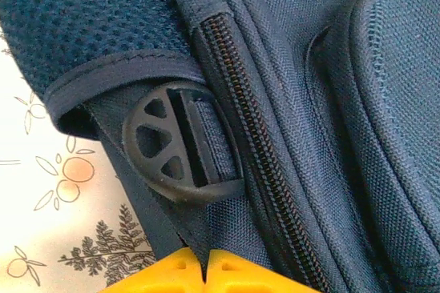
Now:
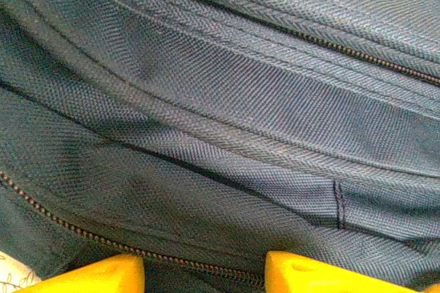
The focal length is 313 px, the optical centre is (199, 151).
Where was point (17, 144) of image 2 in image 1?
out of view
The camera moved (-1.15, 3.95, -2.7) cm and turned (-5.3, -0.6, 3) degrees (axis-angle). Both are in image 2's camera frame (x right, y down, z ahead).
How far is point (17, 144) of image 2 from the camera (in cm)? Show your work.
Same point in image 1: out of view, so can't triangulate
Estimated depth ≈ 8.3 cm
